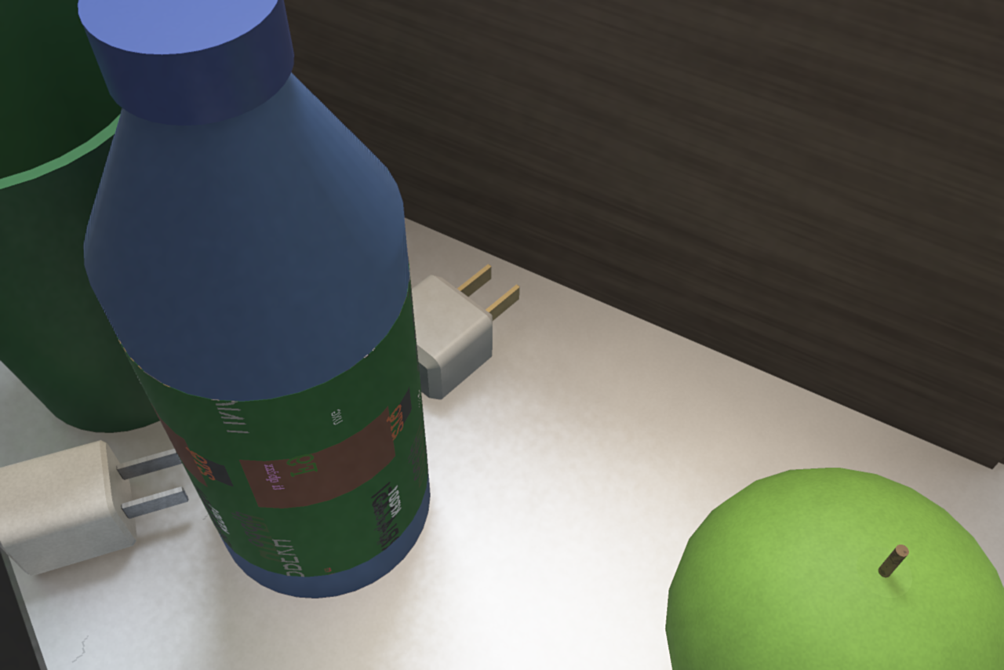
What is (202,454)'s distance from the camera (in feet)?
0.653

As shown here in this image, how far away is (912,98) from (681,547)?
133 mm

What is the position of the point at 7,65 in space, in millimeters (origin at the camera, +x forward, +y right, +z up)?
(251, -132, 72)

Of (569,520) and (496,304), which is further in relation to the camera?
(496,304)

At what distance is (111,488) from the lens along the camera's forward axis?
25.0 centimetres

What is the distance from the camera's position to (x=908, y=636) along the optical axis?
0.182m

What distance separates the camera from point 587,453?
0.284m

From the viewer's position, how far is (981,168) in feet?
0.706

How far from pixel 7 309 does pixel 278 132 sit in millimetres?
112

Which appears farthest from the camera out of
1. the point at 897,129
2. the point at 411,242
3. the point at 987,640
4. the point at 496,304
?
the point at 411,242

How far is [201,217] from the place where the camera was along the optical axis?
0.154 meters

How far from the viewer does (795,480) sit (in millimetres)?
212

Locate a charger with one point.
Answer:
(75, 505)

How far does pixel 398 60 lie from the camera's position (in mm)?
286

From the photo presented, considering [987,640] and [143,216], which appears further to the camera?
[987,640]

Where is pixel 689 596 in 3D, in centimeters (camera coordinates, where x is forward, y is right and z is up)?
(20.6, 4.1, -5.7)

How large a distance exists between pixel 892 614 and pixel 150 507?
18.8 cm

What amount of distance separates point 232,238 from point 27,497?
13.3cm

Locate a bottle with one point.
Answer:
[260, 292]
